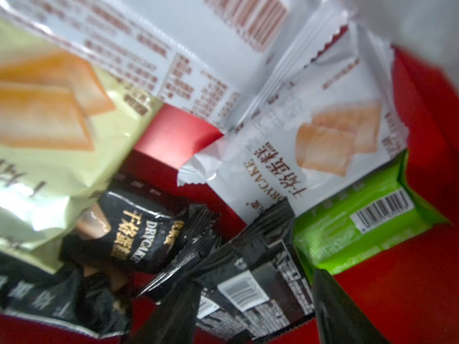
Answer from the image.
- forward TCP travel left to the green packet at x=375, y=214: 11 mm
- left or right from the gripper to the black cookie packet at x=132, y=229: left
- wrist-cam gripper alignment to the green packet at x=375, y=214: right 56 mm and up 28 mm
- EE-frame vertical error the black cookie packet at x=132, y=229: up 27 mm
